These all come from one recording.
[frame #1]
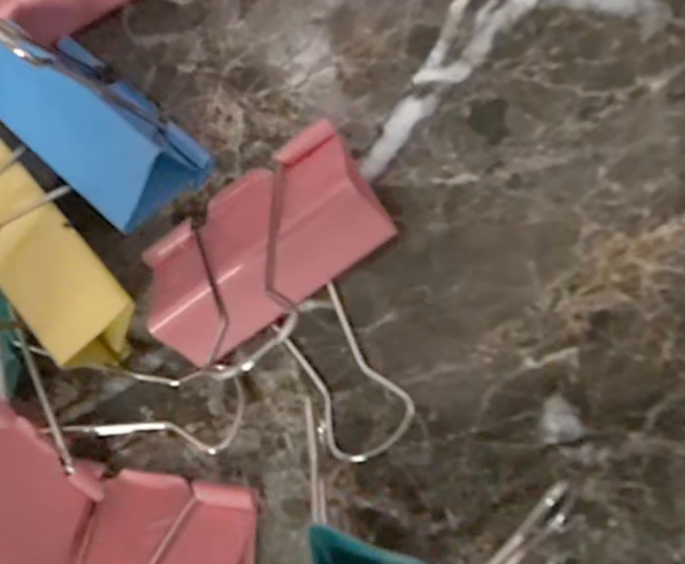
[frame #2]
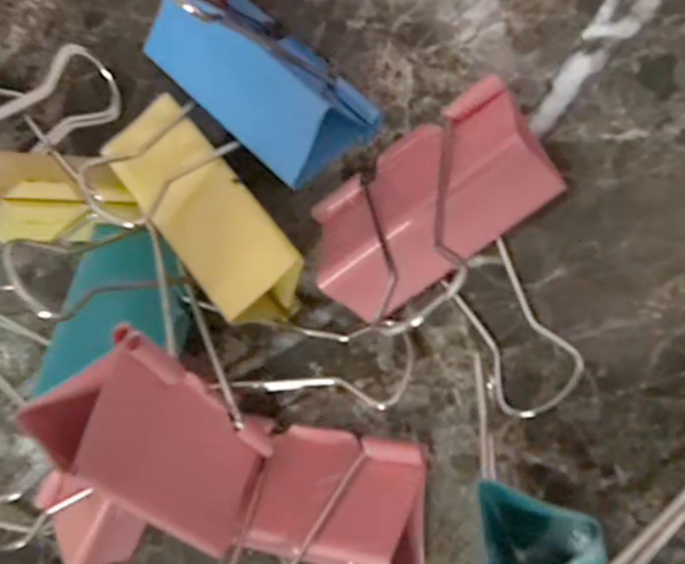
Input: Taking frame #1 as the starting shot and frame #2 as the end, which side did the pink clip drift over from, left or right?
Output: Left.
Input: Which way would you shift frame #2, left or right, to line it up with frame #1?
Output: Left.
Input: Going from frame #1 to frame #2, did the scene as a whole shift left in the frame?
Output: No.
